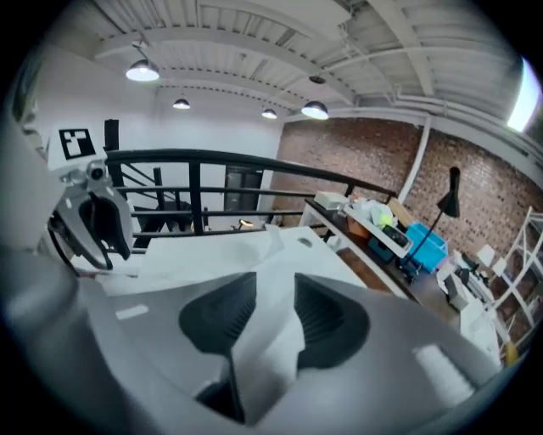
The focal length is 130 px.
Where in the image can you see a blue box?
(417, 240)

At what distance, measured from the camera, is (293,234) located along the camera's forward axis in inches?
19.71

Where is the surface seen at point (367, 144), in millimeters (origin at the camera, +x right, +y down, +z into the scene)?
(2110, -1504, 2274)

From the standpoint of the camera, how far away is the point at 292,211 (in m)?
1.104

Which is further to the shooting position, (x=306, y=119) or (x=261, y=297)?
(x=306, y=119)

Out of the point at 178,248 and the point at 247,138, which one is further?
the point at 247,138

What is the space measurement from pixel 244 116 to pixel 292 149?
8.157 ft

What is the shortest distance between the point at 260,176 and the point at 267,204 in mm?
1534

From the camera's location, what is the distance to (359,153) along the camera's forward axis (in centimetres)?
249.9

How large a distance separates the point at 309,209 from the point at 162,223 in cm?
398.7

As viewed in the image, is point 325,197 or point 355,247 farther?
point 325,197

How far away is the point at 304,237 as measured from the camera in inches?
19.51

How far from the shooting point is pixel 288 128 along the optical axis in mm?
5277

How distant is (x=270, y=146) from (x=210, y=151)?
234.91 inches

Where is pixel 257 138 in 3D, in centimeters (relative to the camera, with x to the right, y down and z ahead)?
(-72.7, -333.7, 540.8)

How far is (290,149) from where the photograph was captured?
5187 mm

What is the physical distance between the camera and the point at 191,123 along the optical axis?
3.893 m

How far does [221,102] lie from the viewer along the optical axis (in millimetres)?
3918
